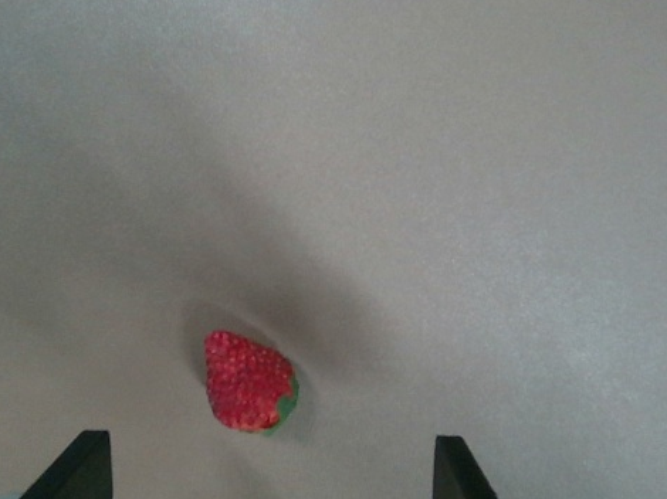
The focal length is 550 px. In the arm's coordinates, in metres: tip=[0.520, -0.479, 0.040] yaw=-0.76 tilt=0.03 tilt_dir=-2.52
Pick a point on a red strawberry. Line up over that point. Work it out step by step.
Red strawberry: at (251, 386)
Going straight down, the gripper lands at: (278, 428)
Gap right in the picture ≈ -0.008 m
Gap up in the picture ≈ 0.016 m
Picture right, in the arm's axes = (cos(yaw), sin(yaw)) = (cos(-0.76), sin(-0.76)) = (0.725, -0.689)
Picture up, in the arm's axes = (-sin(yaw), cos(yaw)) = (0.689, 0.725)
Move = gap right × picture right + gap up × picture up = -0.008 × (0.725, -0.689) + 0.016 × (0.689, 0.725) = (0.005, 0.017) m
New position = tip + move = (0.520, -0.479) + (0.005, 0.017) = (0.525, -0.462) m
Distance to move = √(0.005² + 0.017²) = 0.018 m
Lined up to begin with (within 0.02 m)? 0.018 < 0.02, so yes
